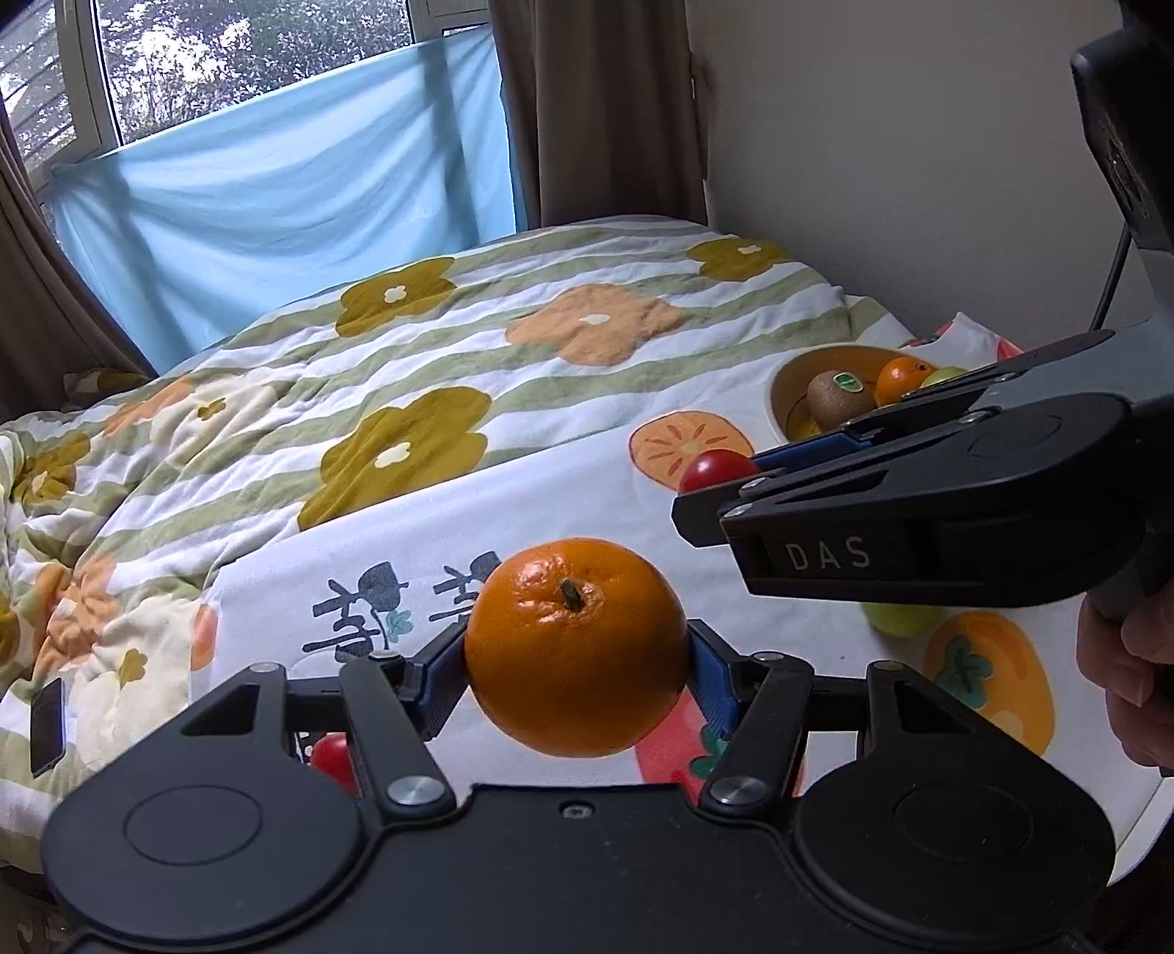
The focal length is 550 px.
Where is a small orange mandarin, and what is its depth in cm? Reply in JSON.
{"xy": [577, 643], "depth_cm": 11.5}
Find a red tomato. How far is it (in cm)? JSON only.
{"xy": [328, 756], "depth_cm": 20.8}
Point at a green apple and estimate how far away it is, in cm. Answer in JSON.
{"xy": [902, 621], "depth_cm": 22.5}
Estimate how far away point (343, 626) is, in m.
0.287
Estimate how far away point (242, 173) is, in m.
1.022
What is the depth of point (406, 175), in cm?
123.6
